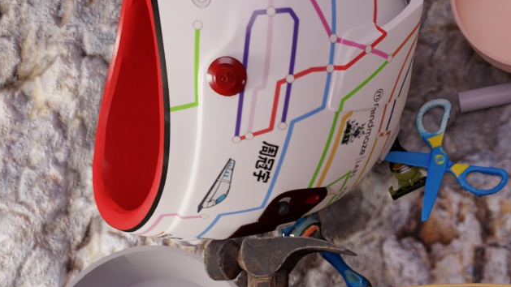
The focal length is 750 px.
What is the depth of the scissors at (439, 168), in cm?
67.5
